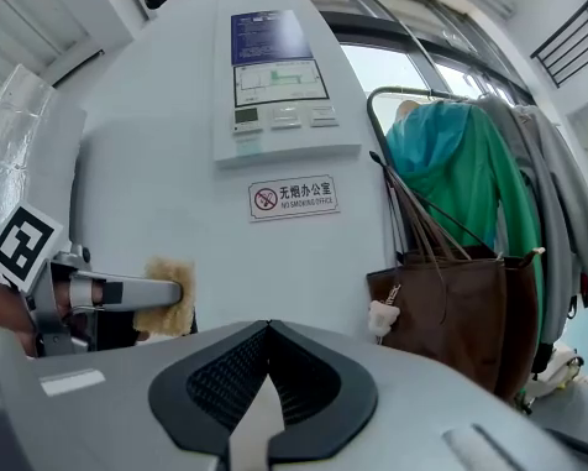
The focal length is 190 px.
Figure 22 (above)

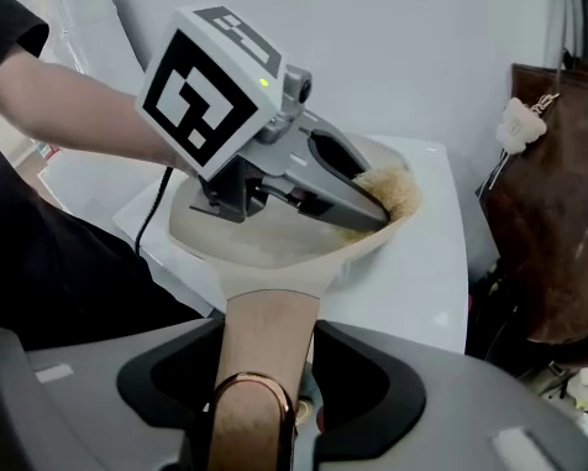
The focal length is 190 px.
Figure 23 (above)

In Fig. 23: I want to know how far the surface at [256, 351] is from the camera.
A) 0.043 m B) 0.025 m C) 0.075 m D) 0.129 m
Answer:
C) 0.075 m
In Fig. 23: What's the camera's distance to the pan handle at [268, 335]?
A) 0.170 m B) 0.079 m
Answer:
B) 0.079 m
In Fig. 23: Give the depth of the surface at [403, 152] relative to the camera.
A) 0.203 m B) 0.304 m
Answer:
B) 0.304 m
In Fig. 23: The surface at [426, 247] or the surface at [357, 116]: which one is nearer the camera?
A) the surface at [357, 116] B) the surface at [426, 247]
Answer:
B) the surface at [426, 247]
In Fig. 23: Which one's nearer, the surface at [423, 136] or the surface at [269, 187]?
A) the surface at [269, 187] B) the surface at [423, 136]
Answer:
A) the surface at [269, 187]
